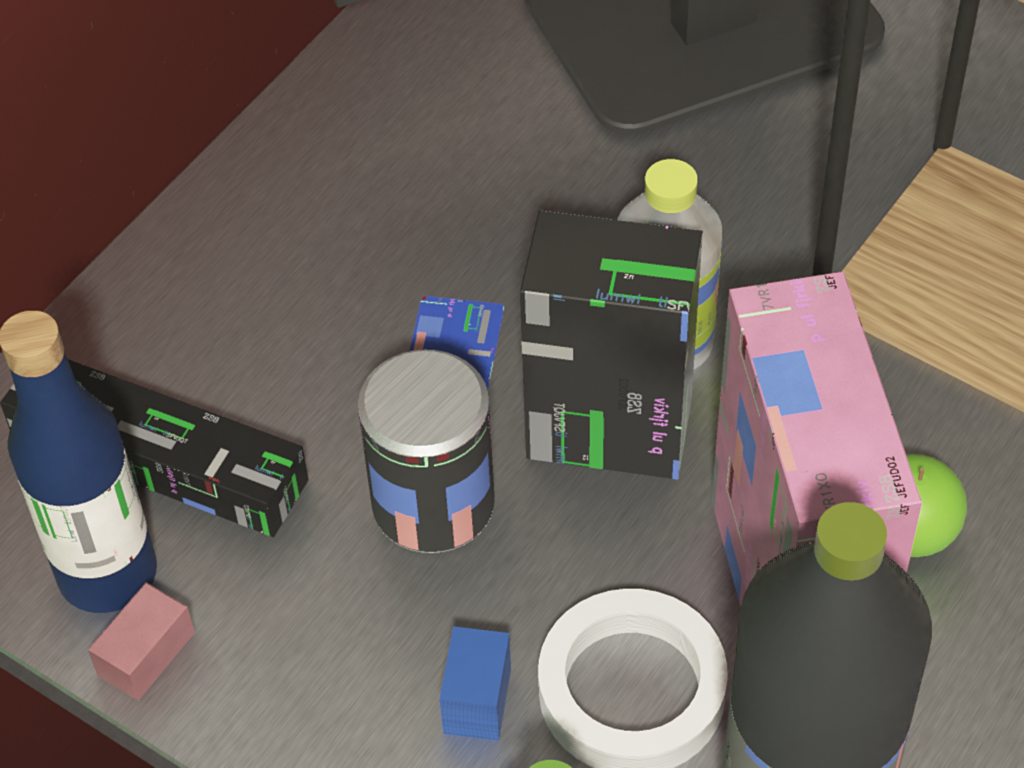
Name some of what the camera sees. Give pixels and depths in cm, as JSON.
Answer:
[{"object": "block", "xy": [475, 683], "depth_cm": 123.0}, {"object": "bottle", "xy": [828, 653], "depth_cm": 99.1}]

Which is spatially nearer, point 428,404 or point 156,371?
point 428,404

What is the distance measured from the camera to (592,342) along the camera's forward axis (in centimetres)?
125.8

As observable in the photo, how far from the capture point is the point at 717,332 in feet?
4.657

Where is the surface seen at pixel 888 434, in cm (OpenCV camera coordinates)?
(18.9, 2.5, 112.1)

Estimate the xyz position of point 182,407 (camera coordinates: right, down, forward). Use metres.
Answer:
(-0.199, 0.014, 1.349)

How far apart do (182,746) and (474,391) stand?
10.18 inches

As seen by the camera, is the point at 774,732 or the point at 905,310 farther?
the point at 905,310

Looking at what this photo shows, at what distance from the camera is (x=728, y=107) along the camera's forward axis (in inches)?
60.35

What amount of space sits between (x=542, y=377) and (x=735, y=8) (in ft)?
1.260

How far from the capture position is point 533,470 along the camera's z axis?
1361 mm

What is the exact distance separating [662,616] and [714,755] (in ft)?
0.274

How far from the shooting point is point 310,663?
1.287 m

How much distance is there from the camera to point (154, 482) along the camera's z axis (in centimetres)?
134.9

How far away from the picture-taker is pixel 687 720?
1.233 m

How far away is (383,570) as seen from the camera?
4.339ft

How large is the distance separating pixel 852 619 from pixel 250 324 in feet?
1.868
